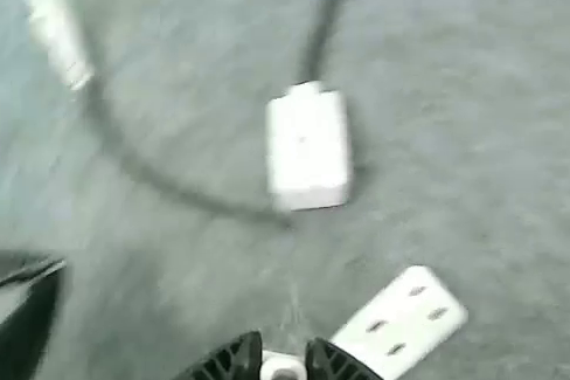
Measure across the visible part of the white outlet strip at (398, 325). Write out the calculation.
Real span ≈ 3.3 cm
Opposite edges: (374, 297), (425, 356)
Span in the image = sqrt((425 - 374)^2 + (356 - 297)^2) = 78 px
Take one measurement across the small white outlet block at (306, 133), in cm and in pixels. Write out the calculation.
Real span ≈ 5.5 cm
Opposite edges: (304, 83), (311, 208)
Span in the image = sqrt((311 - 304)^2 + (208 - 83)^2) = 125 px
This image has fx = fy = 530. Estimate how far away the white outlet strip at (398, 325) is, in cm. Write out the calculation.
Distance from the camera = focal length * real span / span in the image = 530 * 3.3 / 78 = 22.4 cm
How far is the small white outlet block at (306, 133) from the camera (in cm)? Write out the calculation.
Distance from the camera = focal length * real span / span in the image = 530 * 5.5 / 125 = 23.3 cm
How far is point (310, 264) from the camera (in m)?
0.240
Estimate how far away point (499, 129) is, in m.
0.245
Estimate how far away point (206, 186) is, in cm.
25.3
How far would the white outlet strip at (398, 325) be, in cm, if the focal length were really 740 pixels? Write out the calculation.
Distance from the camera = focal length * real span / span in the image = 740 * 3.3 / 78 = 31.3 cm
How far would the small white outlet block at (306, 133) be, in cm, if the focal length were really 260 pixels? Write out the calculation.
Distance from the camera = focal length * real span / span in the image = 260 * 5.5 / 125 = 11.4 cm
